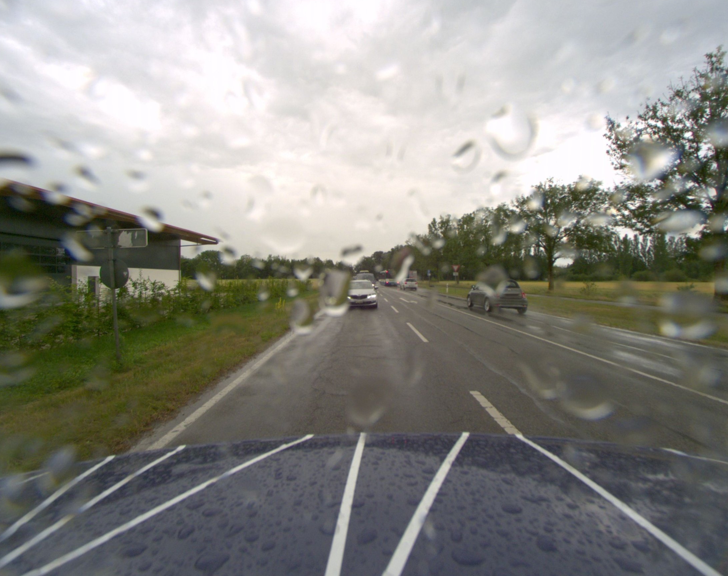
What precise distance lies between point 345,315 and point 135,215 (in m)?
22.3

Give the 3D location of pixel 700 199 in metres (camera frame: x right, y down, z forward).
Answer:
(17.29, -4.53, 15.42)

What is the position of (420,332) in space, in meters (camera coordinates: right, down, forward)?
(1.65, 1.29, 8.90)

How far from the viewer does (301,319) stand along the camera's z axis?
11691 mm

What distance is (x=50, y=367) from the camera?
652cm

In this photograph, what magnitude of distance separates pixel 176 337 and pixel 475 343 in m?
9.24

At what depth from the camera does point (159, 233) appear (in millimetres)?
35282

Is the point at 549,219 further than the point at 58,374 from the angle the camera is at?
Yes

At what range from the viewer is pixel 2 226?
19.8m

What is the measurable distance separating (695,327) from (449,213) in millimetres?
48483

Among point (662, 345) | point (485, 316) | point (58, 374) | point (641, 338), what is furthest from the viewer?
point (485, 316)

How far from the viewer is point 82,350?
25.2 feet

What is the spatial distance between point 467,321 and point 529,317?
2.92m

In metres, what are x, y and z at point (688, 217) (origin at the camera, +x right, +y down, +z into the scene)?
(17.13, -3.69, 15.88)

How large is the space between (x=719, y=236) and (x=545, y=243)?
13.8 metres

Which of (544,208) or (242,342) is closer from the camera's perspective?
(242,342)

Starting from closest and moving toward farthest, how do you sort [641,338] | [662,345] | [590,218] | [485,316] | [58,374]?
[58,374]
[662,345]
[641,338]
[485,316]
[590,218]

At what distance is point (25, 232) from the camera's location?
21.3 metres

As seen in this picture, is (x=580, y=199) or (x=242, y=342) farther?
(x=580, y=199)

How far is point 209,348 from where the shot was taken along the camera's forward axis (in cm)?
784

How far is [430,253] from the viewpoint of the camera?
192ft

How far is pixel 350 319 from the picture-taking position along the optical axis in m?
11.9

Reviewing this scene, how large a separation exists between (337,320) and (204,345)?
15.8 ft
